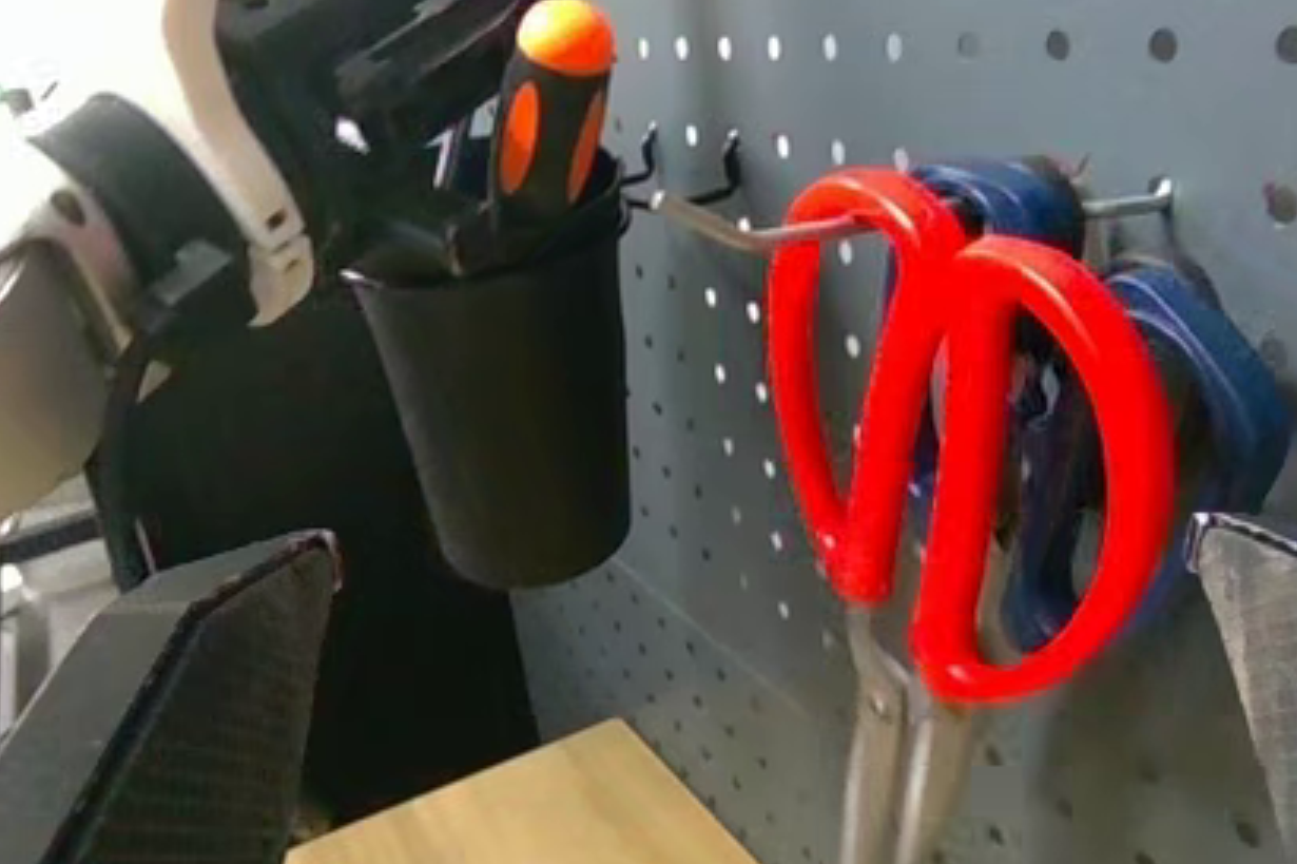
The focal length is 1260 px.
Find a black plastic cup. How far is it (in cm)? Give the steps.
Location: (501, 365)
Endpoints: (403, 428), (622, 354)
Size in the image = sqrt((622 - 403)^2 + (428 - 354)^2) = 231 px
True size: about 6.1 cm
Depth = focal length * true size / size in the image = 1260 * 6.1 / 231 = 33.3 cm
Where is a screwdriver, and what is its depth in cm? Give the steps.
Location: (558, 74)
Endpoints: (497, 101), (603, 121)
Size in the image = sqrt((603 - 497)^2 + (121 - 101)^2) = 108 px
True size: about 2.3 cm
Depth = focal length * true size / size in the image = 1260 * 2.3 / 108 = 26.8 cm
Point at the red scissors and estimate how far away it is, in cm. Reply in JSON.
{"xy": [966, 289], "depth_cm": 20.2}
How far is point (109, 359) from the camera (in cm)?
24.5
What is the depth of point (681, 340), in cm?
41.7
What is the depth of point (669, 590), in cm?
50.8
